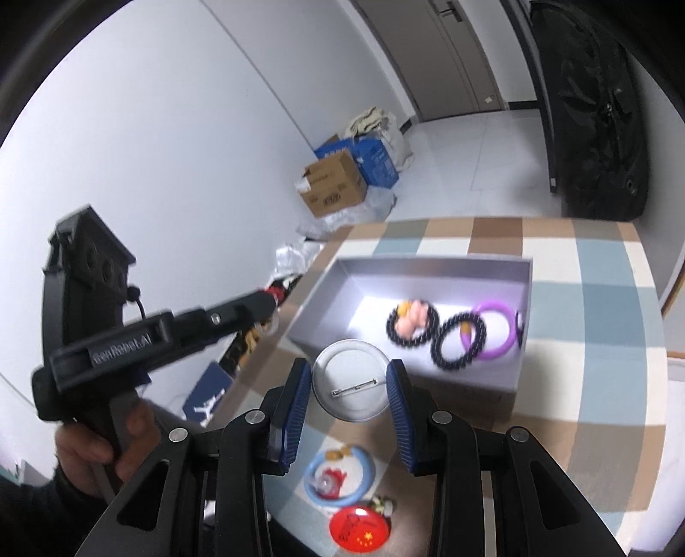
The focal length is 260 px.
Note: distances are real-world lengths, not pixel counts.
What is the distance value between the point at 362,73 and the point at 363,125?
84.4 cm

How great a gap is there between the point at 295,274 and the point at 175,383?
67.7cm

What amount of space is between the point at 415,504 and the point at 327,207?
1.172 m

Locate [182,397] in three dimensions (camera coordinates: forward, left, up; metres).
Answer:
(0.827, 0.652, -0.388)

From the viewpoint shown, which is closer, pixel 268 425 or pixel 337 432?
pixel 268 425

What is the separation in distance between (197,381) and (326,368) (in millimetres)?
1004

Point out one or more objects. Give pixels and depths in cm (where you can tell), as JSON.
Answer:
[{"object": "white badge", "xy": [351, 381], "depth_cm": 12.1}, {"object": "grey box", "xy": [520, 343]}]

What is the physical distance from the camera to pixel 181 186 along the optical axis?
0.782m

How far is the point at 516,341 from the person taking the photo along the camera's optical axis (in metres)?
0.165

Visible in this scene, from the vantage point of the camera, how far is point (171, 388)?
79.3 centimetres

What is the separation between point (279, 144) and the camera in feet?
3.543

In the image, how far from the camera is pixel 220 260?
958 millimetres

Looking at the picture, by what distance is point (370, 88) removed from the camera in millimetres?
1565

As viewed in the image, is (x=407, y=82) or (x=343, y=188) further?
(x=407, y=82)

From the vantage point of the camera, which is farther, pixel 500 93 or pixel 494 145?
pixel 500 93

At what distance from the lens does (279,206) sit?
113.6 cm

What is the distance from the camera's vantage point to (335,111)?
52.02 inches

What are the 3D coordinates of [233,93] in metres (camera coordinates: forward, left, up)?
(0.829, 0.522, 0.915)
